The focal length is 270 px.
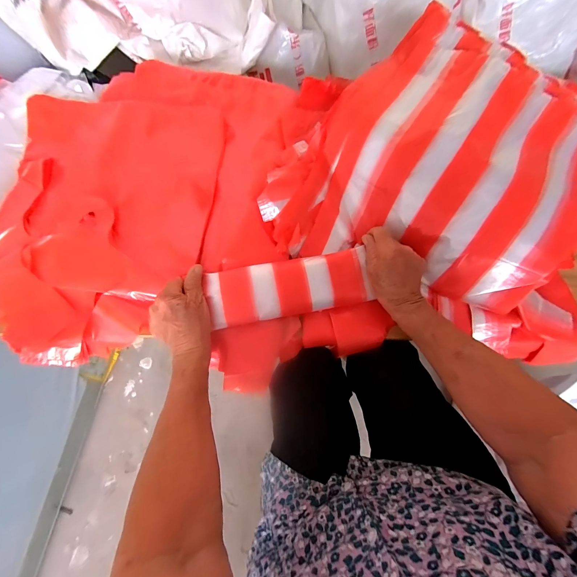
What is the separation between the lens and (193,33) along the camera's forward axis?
1.762ft

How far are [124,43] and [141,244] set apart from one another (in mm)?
447

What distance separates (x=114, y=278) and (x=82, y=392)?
58.2cm

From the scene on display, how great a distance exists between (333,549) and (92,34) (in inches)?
34.46

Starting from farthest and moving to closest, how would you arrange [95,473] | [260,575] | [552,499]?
[95,473] → [260,575] → [552,499]

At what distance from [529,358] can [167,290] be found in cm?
53.1

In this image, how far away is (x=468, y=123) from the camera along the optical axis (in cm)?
34.7

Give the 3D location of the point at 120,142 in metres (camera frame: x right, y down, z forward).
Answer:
(-0.287, -0.250, 0.463)

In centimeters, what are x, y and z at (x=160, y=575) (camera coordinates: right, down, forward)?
(-9.6, 21.5, 20.3)

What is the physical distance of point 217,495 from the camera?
0.264 meters

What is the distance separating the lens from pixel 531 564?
211 mm

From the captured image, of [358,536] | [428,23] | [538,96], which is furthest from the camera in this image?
[428,23]

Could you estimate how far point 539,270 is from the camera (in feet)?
1.102

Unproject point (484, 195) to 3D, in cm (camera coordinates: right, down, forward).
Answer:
(24.3, -11.6, 33.7)

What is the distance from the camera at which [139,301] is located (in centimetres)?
38.5

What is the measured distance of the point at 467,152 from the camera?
1.123ft

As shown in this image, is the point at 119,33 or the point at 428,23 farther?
the point at 119,33

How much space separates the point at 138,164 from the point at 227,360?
1.163 ft

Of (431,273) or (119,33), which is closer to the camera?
(431,273)

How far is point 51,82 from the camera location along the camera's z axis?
1.595 feet

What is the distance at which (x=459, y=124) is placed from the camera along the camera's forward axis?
0.349m

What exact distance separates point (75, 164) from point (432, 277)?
587 mm

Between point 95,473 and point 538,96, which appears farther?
point 95,473
